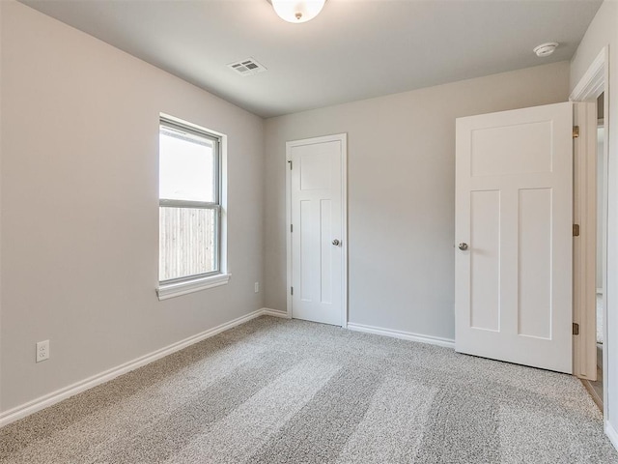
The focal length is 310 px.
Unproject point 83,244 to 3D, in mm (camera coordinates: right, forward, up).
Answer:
(-1548, 2150, -83)

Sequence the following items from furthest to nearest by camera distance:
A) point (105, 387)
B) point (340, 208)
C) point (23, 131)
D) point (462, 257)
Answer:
point (340, 208)
point (462, 257)
point (105, 387)
point (23, 131)

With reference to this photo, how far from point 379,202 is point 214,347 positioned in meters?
2.12

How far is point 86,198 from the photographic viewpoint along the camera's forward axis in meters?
2.16

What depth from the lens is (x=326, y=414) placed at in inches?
73.4

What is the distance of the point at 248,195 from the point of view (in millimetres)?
3707

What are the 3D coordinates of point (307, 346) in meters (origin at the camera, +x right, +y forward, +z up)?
(-0.01, 2.91, -1.06)

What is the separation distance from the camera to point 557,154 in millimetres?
2346

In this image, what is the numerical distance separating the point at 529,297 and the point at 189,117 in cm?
328

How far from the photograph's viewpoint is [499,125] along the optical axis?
99.3 inches

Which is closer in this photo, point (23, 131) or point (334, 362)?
point (23, 131)

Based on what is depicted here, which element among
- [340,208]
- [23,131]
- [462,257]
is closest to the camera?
[23,131]

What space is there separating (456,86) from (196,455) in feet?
11.0

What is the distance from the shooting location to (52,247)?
6.53 ft

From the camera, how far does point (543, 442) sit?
1.62 meters

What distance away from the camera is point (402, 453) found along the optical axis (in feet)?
5.06

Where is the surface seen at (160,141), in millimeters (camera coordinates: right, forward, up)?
(-1313, 2773, 799)

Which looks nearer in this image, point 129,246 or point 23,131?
point 23,131

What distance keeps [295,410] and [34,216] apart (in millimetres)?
1983

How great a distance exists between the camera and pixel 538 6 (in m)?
1.86

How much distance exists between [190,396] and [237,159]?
2.39m

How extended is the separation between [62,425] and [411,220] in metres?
2.98

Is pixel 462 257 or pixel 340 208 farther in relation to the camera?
pixel 340 208
